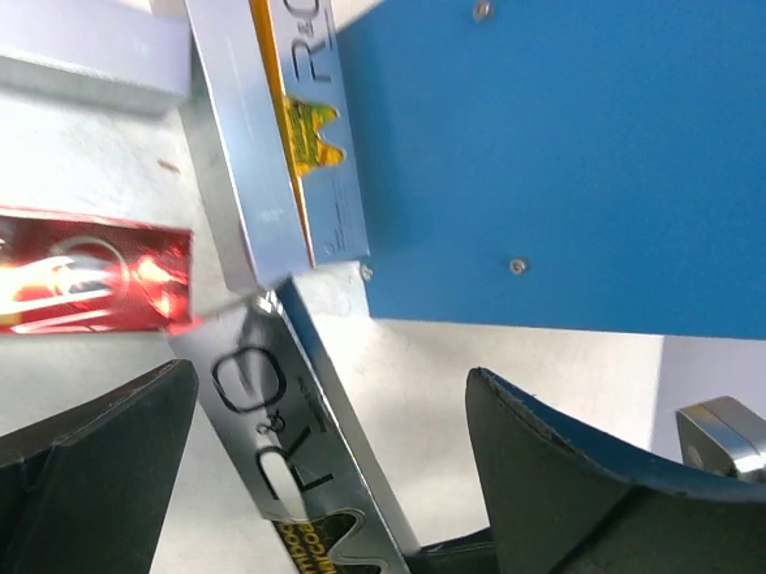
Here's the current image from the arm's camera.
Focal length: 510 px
Measured against the claw, the red box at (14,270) lies left.
